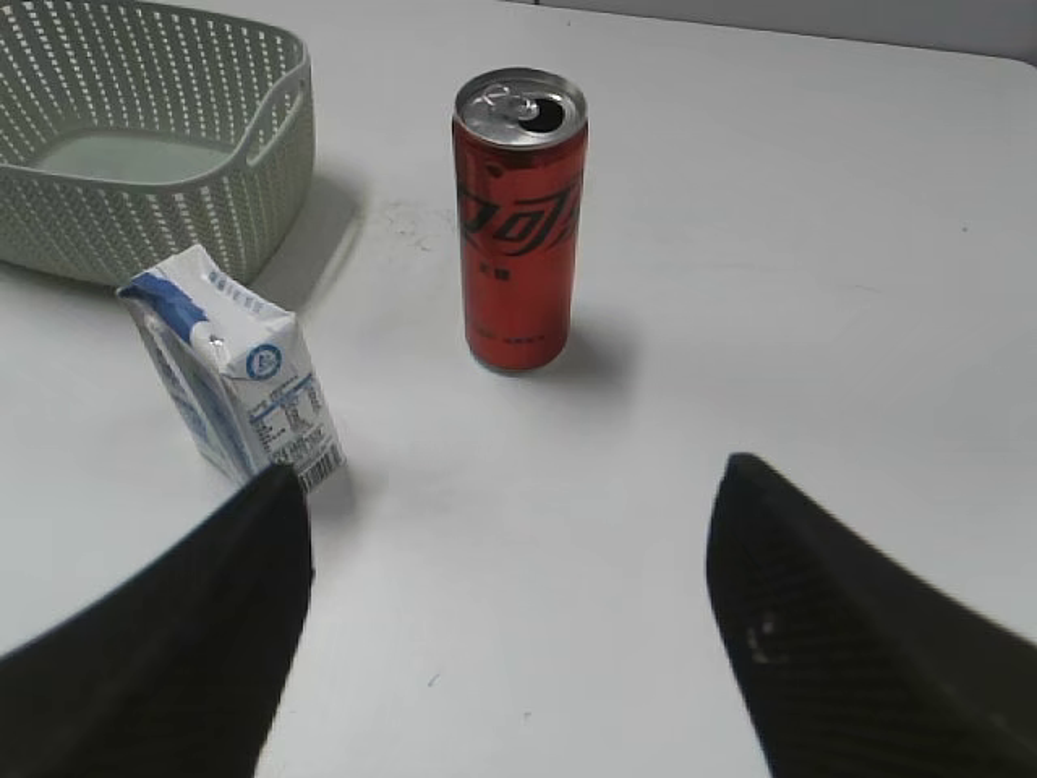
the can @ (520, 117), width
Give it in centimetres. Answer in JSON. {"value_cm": 5.1}
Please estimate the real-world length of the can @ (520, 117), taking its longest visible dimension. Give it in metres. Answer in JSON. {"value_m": 0.145}
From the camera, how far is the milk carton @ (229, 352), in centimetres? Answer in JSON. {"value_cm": 28.3}
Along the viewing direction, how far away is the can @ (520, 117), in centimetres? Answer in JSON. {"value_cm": 31.5}
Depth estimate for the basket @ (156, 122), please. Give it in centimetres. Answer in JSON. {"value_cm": 51.2}
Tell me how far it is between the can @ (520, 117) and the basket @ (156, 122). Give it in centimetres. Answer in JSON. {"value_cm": 31.0}
